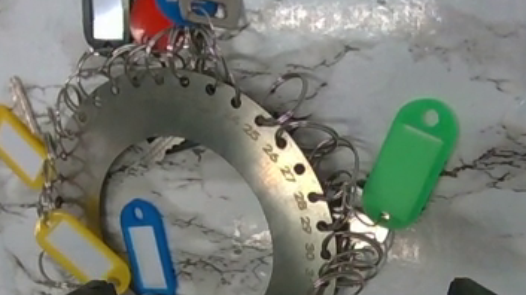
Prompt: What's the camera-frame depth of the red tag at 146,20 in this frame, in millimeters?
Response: 225 mm

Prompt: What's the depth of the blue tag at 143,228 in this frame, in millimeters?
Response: 260 mm

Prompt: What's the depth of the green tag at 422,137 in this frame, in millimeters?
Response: 203 mm

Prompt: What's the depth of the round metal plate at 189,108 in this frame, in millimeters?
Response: 224 mm

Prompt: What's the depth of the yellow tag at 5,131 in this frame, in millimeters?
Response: 274 mm

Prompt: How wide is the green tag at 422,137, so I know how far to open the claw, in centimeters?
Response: 2.2 cm

